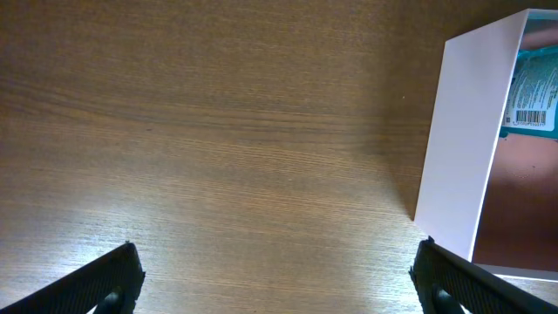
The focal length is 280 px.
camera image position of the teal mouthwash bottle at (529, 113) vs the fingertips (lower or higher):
higher
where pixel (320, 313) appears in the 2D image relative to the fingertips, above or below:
below
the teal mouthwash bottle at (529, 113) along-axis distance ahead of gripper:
5.1 in
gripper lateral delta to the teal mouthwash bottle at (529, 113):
7.3 in right
